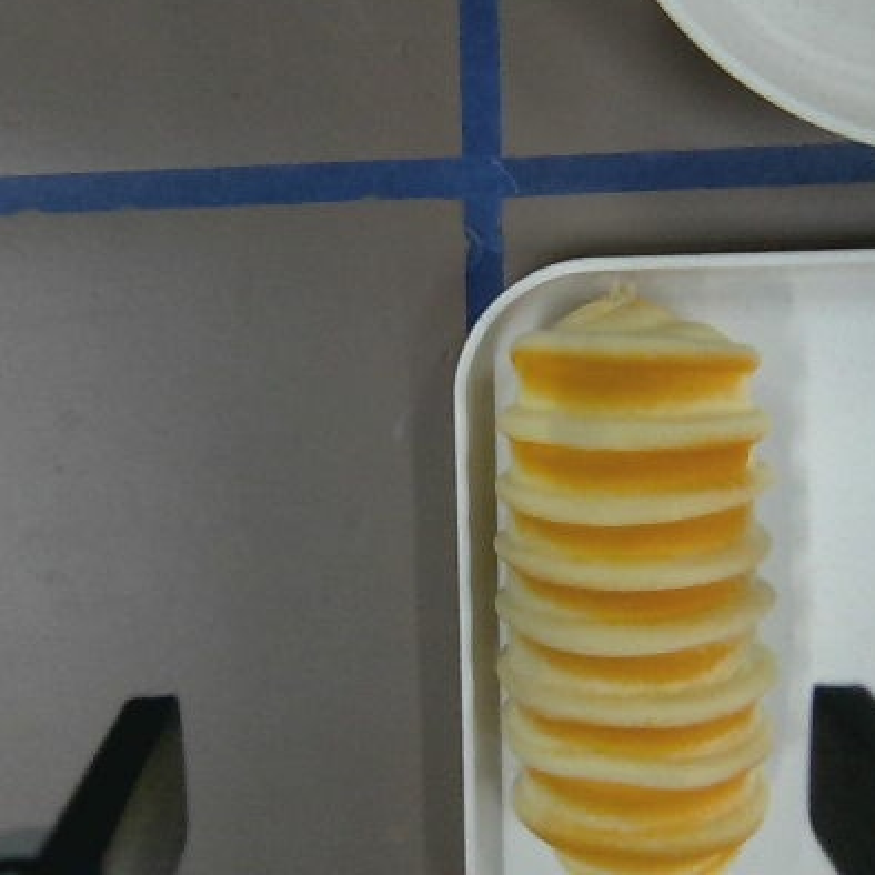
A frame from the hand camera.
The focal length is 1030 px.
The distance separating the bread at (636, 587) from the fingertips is 8.4 cm.
